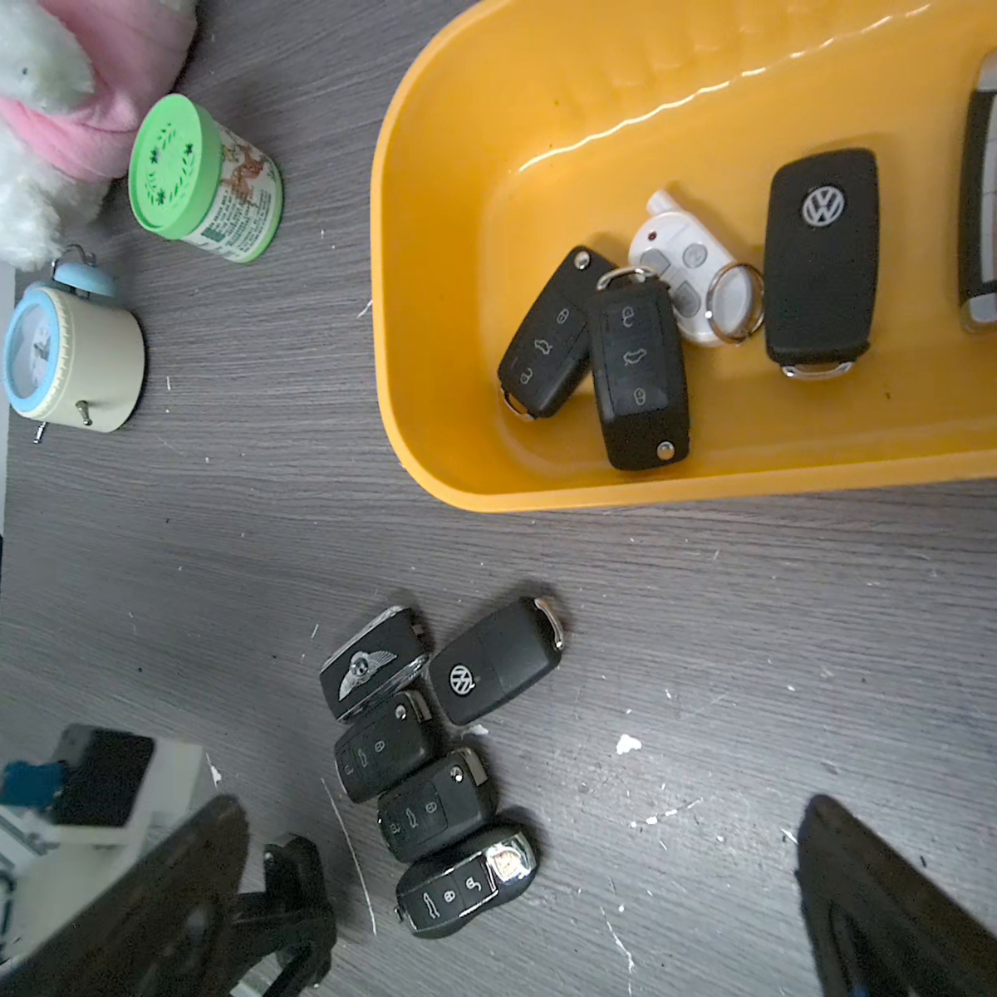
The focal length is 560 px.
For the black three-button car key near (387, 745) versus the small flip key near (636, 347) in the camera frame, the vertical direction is down.
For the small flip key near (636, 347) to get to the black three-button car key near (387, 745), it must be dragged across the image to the left.
